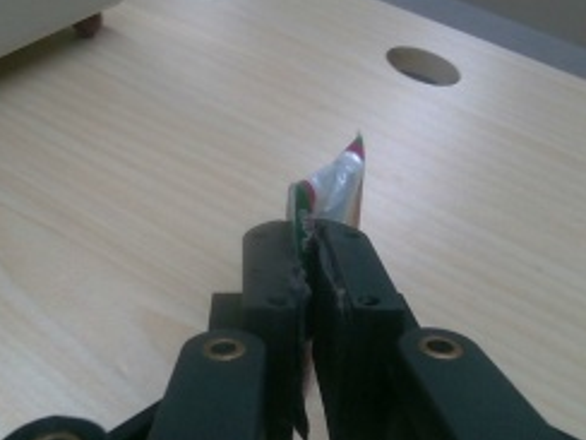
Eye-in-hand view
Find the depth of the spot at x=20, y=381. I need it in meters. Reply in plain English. It's roughly 0.141 m from the lens.
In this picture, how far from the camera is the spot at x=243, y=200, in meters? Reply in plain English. Looks like 0.213 m.
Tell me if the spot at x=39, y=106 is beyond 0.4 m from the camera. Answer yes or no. No.
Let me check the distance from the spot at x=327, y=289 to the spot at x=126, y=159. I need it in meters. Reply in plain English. It comes to 0.153 m.
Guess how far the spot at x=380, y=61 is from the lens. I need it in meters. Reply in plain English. Approximately 0.333 m.
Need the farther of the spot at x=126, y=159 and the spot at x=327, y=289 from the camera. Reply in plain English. That would be the spot at x=126, y=159.
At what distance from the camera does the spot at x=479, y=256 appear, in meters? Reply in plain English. 0.223 m, roughly.
